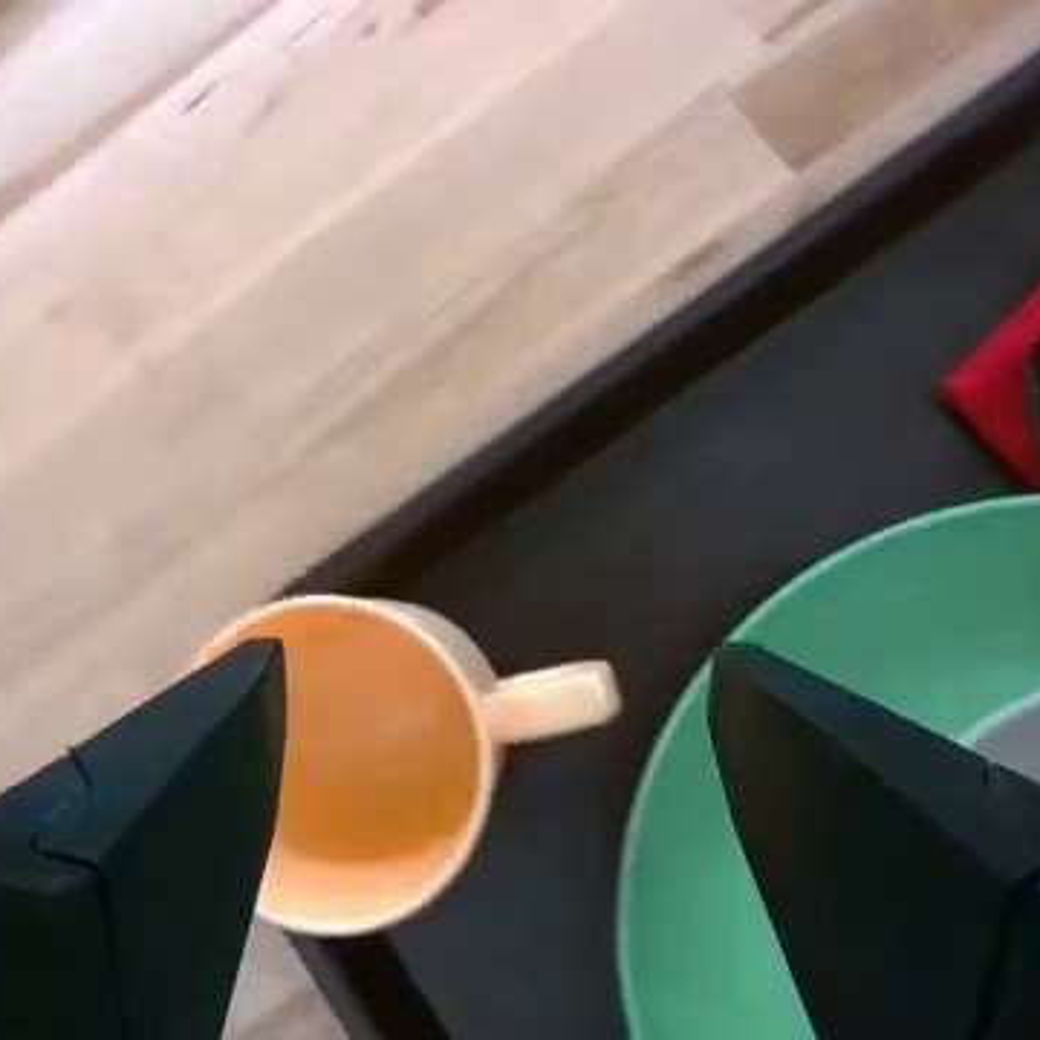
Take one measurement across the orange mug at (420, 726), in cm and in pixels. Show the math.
Real size ≈ 7.0 cm
Opposite edges: (392, 601), (456, 877)
Size in the image = √((456 - 392)² + (877 - 601)²) = 283 px
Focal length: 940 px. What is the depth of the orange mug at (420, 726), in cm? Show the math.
Depth = focal length × real size / size in the image = 940 × 7.0 / 283 = 23.3 cm
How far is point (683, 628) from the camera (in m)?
0.313
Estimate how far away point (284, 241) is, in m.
0.353
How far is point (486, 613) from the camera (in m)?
0.324
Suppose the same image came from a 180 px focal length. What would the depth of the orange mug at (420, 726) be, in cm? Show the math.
Depth = focal length × real size / size in the image = 180 × 7.0 / 283 = 4.5 cm
